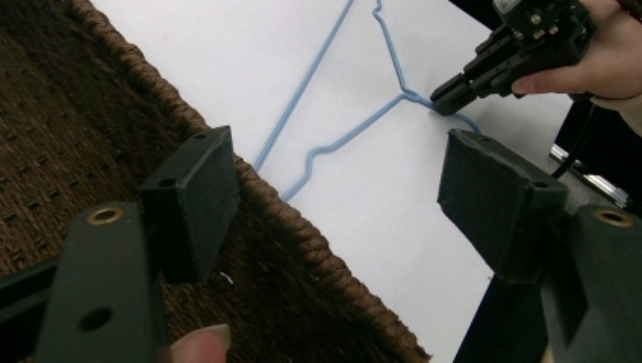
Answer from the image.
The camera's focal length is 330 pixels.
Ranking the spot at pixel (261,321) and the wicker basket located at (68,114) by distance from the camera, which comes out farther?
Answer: That would be the wicker basket located at (68,114).
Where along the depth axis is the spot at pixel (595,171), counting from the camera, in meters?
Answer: That's 1.343 m.
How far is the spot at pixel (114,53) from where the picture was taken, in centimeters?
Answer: Estimated at 12.3 cm.
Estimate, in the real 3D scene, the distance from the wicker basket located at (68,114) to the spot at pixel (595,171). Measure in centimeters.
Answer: It comes to 172.0 cm.
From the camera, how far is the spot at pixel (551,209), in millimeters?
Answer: Roughly 75 mm.
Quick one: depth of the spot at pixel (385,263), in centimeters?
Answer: 24.3 cm.
